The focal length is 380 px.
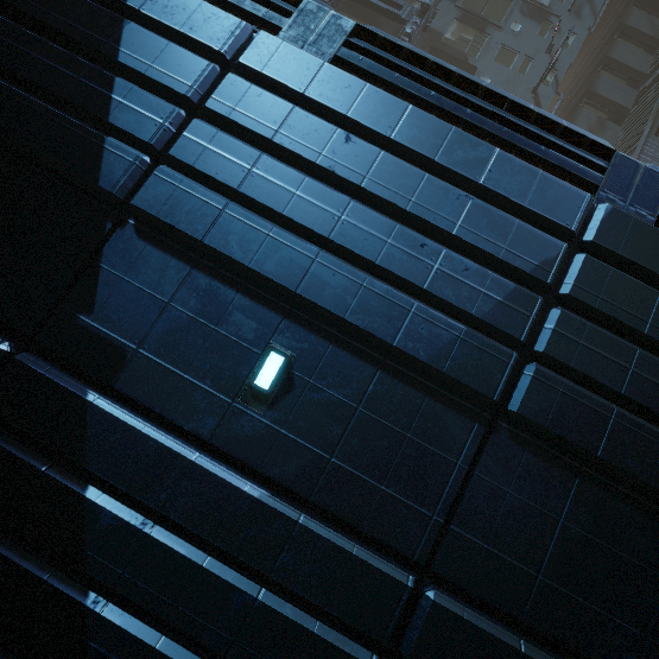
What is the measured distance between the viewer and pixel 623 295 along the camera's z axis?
5214mm

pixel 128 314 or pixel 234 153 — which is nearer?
pixel 128 314

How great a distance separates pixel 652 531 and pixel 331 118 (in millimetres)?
7360

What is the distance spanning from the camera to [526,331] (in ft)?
16.7

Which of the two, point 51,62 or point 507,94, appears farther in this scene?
point 507,94

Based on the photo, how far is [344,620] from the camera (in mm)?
4284

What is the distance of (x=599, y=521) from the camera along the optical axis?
470 cm

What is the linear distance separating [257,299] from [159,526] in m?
3.10

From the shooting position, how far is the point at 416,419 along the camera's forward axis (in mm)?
5032

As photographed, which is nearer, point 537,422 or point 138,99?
point 537,422

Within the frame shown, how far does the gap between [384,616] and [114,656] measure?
10.0 ft

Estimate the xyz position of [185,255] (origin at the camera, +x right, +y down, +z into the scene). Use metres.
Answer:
(-2.04, -1.04, 5.60)

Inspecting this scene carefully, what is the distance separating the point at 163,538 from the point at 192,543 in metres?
0.35

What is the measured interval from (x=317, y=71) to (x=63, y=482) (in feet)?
22.1

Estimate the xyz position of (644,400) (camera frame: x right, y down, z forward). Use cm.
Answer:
(424, 96, 486)

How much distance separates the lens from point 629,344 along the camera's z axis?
506cm

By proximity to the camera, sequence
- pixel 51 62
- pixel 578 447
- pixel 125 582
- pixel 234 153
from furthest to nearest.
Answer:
pixel 51 62 → pixel 234 153 → pixel 578 447 → pixel 125 582

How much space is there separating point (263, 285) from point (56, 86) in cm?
434

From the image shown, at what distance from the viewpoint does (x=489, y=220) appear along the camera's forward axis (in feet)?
18.0

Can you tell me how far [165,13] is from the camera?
250 inches

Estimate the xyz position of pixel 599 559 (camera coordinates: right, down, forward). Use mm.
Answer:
(3468, 2964, 4592)

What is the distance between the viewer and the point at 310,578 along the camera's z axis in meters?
4.39

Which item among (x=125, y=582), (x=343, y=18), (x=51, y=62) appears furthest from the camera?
(x=343, y=18)
